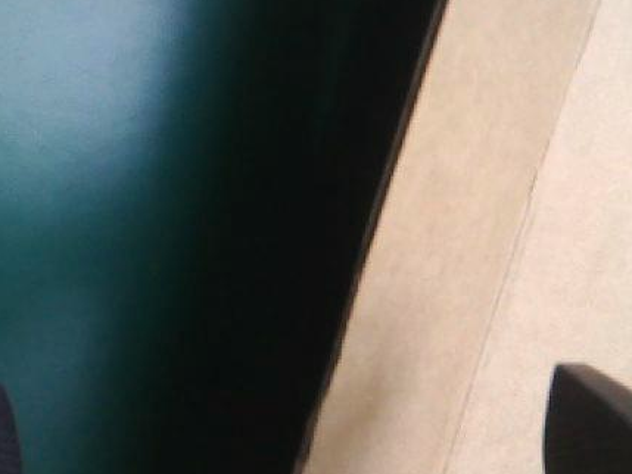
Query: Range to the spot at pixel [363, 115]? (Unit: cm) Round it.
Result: roughly 17 centimetres
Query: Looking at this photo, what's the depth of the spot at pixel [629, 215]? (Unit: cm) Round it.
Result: roughly 24 centimetres
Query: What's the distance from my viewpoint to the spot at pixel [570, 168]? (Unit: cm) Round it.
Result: roughly 22 centimetres
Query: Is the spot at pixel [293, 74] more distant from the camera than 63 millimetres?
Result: yep
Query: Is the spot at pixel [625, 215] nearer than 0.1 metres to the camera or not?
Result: nope
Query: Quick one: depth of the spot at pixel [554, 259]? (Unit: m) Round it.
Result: roughly 0.22 metres
